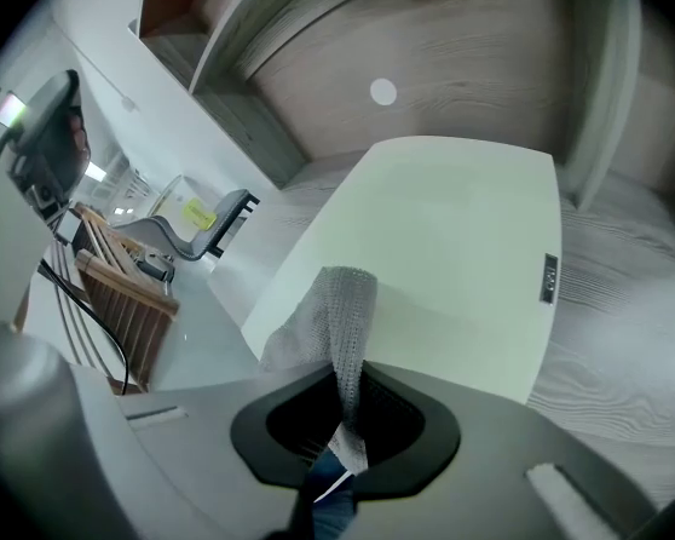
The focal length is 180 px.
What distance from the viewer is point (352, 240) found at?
171 millimetres

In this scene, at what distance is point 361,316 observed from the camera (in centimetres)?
9.7

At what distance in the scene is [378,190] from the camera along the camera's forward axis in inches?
7.39

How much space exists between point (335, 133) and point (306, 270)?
37.7cm

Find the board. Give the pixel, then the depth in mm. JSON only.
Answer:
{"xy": [451, 229], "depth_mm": 125}

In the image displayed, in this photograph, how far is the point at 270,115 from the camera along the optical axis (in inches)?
15.21

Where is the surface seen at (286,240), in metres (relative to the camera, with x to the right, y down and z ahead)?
(-0.101, -0.058, 0.351)

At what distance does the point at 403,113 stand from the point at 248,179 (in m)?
0.804

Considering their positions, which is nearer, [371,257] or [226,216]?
[371,257]

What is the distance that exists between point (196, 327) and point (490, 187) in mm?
2167

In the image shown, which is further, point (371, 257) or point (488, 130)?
point (488, 130)

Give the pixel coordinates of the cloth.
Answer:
(336, 314)

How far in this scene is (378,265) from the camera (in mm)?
144

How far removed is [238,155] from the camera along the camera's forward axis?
64.6 cm

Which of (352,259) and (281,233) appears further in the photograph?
(281,233)

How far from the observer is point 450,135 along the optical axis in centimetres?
24.6

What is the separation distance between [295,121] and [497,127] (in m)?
0.438

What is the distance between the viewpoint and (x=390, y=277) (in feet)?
0.441

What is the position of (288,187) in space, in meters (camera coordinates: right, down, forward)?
(-0.136, -0.226, 0.473)
